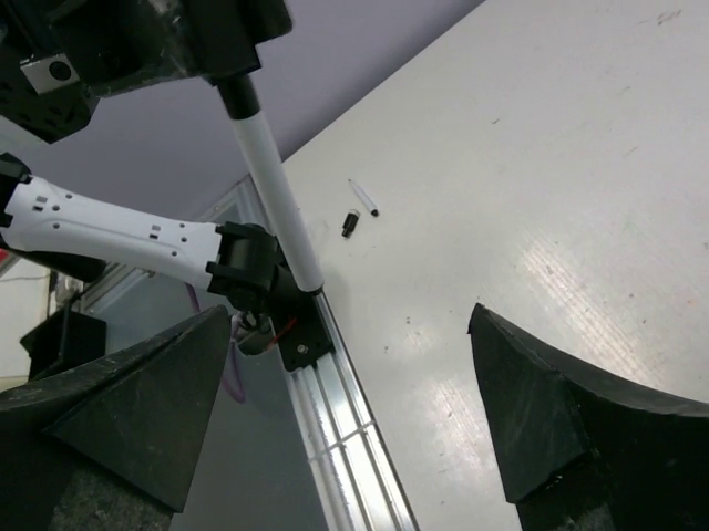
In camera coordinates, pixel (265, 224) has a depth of 27.6 in.
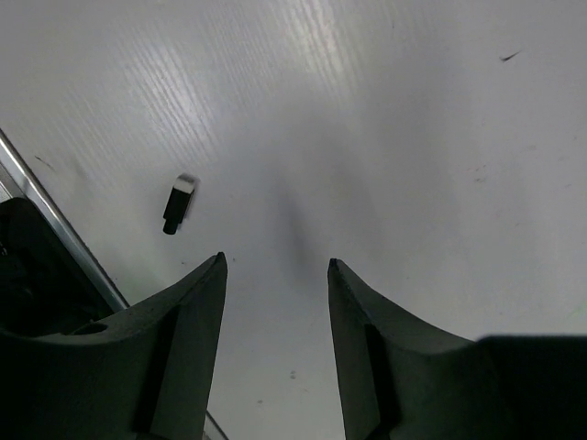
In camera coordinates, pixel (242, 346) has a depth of 11.5 in.
